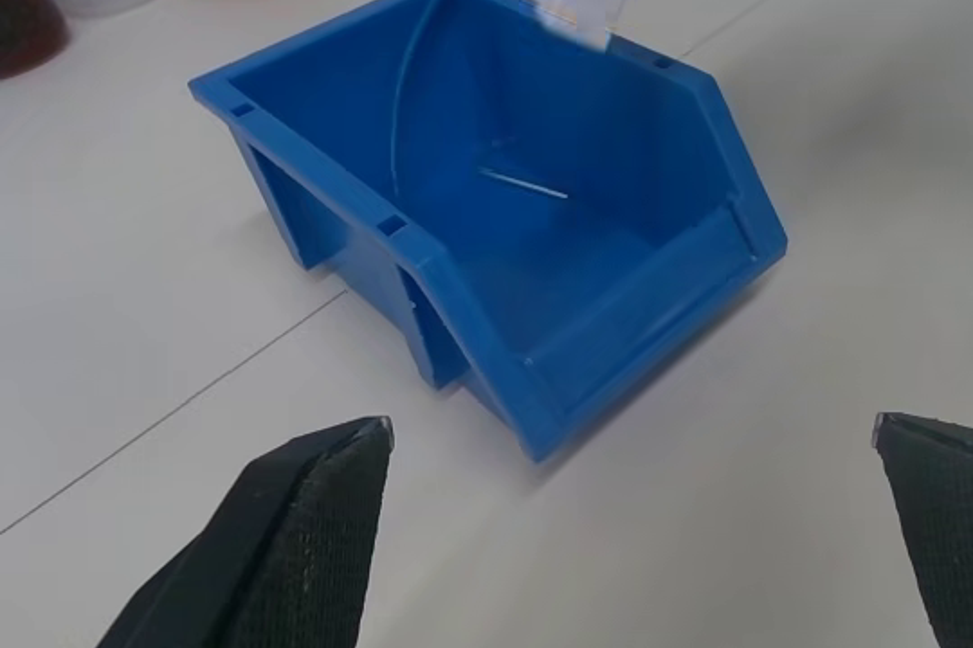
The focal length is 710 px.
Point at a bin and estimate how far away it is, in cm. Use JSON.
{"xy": [543, 364], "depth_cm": 21.2}
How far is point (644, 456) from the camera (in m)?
0.238
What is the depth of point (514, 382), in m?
0.207
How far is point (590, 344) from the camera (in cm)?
22.0
